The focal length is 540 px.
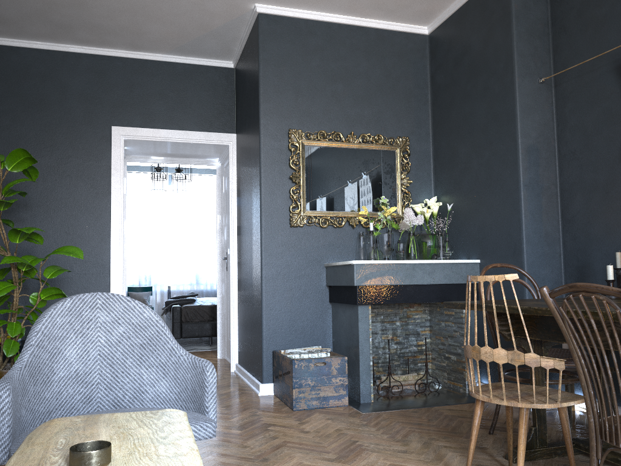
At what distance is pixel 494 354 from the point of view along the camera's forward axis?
2.04 meters

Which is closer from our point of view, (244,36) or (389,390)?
(389,390)

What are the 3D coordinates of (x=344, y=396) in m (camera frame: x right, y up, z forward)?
(0.23, -1.03, 3.58)

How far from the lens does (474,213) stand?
13.1ft

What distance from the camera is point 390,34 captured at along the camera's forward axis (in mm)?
4562

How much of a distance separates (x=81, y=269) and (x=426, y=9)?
144 inches

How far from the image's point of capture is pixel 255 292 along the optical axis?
431cm

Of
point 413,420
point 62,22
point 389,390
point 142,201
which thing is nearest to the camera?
point 413,420

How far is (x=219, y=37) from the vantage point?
15.6 ft

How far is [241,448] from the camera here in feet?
8.94

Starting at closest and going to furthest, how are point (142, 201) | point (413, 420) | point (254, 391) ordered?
point (413, 420) < point (254, 391) < point (142, 201)

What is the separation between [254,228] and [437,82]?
1.97 metres

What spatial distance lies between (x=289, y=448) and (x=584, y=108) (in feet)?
8.90

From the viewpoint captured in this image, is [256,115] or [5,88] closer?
[256,115]

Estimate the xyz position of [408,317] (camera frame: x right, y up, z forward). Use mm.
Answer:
(795, -617, 4363)

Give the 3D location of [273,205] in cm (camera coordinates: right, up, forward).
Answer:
(-29, 27, 414)

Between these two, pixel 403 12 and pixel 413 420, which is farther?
pixel 403 12

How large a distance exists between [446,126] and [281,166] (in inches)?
54.9

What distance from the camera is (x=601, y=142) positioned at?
3.26 m

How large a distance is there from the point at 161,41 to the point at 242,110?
941 millimetres

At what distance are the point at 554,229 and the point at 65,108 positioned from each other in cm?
417

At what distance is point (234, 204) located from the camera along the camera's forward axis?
16.9 ft

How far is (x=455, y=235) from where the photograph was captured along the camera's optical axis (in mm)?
4246
